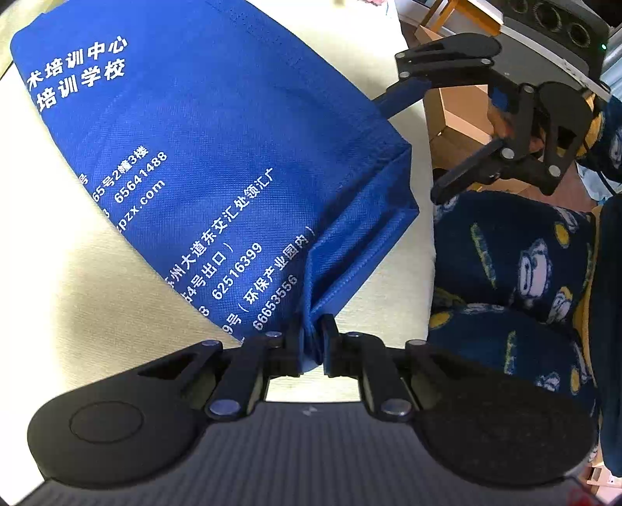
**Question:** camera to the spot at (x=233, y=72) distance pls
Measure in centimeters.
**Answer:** That's 17.1 cm.

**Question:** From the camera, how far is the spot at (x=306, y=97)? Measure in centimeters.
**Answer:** It's roughly 18.1 cm from the lens.

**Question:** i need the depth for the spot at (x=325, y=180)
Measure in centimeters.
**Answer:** Somewhere near 17.8 cm.

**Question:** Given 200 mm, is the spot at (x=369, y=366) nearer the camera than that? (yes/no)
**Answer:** yes

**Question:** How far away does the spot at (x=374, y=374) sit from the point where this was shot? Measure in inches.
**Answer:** It's about 3.1 in away.

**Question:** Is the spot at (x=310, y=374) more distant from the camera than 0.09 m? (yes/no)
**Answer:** yes

